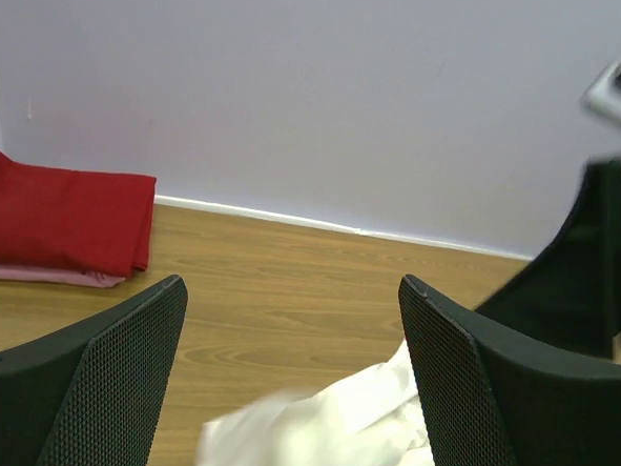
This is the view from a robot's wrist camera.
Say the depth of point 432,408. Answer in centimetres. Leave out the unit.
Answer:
11.4
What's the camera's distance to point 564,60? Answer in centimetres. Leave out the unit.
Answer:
70.2
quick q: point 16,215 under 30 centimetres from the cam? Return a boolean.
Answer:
false
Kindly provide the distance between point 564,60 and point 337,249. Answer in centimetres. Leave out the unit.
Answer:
50.8
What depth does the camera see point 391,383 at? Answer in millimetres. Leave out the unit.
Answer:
512
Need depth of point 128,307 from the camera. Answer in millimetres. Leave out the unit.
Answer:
111
